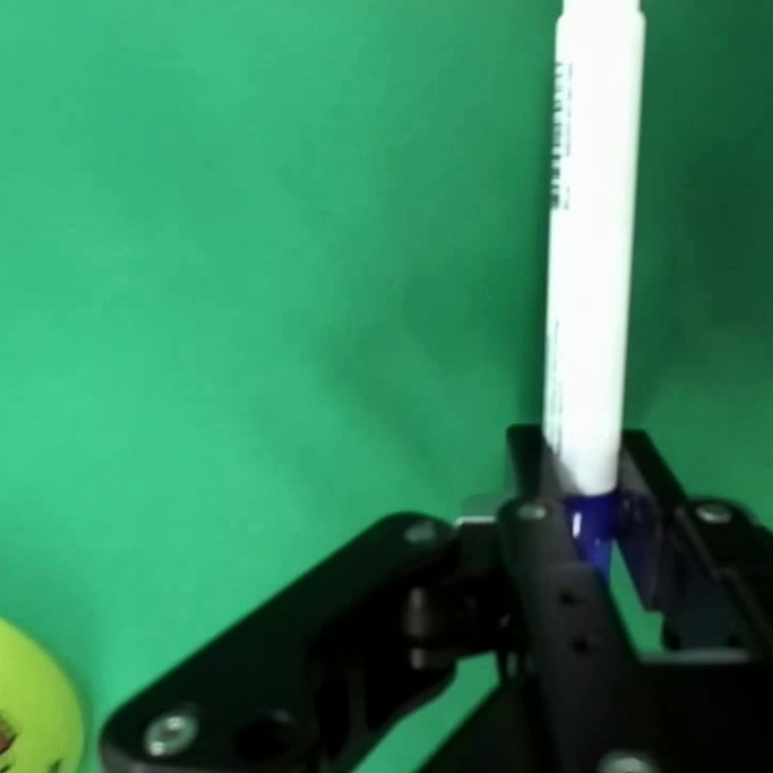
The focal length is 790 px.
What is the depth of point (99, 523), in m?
0.21
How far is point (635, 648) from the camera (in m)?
0.09
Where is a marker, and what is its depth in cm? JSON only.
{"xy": [582, 352], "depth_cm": 15.2}
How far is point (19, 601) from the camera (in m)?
0.22
